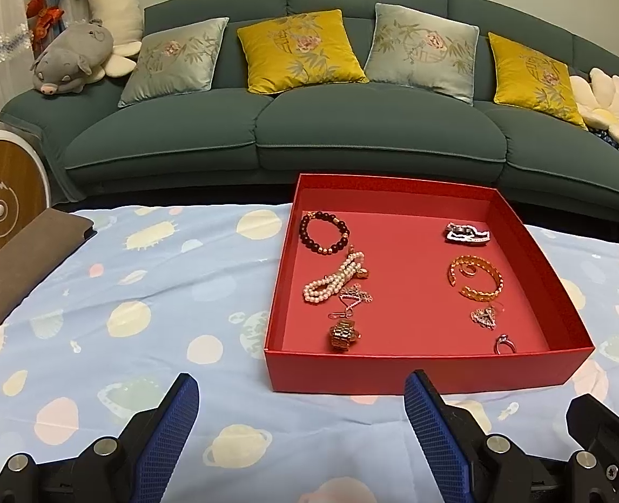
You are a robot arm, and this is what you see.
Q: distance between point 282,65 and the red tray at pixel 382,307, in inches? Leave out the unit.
41.5
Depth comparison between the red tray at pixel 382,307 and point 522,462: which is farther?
red tray at pixel 382,307
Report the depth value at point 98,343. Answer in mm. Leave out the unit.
244
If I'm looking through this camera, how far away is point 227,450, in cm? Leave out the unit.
17.9
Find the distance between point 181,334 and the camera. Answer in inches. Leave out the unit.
10.1
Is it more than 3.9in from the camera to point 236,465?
yes
